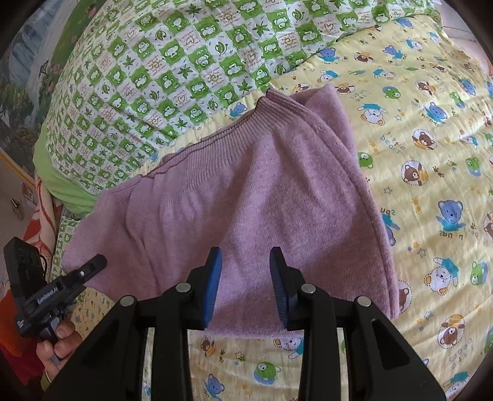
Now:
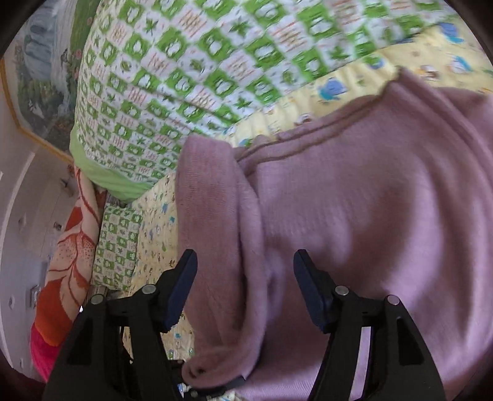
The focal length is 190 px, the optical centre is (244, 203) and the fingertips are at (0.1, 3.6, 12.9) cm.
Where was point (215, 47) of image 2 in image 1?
[168, 83]
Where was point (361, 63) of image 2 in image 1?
[258, 90]
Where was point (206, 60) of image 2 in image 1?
[160, 92]
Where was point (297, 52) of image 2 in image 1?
[218, 87]
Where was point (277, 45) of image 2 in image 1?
[206, 83]
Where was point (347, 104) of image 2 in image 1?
[240, 117]
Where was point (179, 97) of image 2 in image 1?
[138, 117]
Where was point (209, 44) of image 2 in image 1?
[164, 81]
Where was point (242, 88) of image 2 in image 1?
[182, 112]
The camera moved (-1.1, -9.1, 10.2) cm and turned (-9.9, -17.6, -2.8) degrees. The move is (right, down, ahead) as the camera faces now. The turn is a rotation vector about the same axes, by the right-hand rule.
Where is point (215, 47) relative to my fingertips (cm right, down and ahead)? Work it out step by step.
In image 1: (168, 83)
Lens distortion: too large to triangulate
Depth by eye ≈ 17.6 cm
Right of the camera ≈ -3.6 cm
Down from the camera ≈ -19.5 cm
From the fingertips = (right, down, depth) − fingertips = (-3.6, -19.5, 17.6) − (0.1, 3.6, 12.9) = (-3.7, -23.1, 4.7) cm
Would closing now pinch that exact spot? no
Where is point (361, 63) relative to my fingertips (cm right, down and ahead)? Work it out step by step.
In image 1: (258, 90)
Lens distortion: too large to triangulate
Depth by eye ≈ 14.0 cm
Right of the camera ≈ 13.4 cm
Down from the camera ≈ -16.1 cm
From the fingertips = (right, down, depth) − fingertips = (13.4, -16.1, 14.0) − (0.1, 3.6, 12.9) = (13.3, -19.7, 1.1) cm
Would closing now pinch that exact spot? no
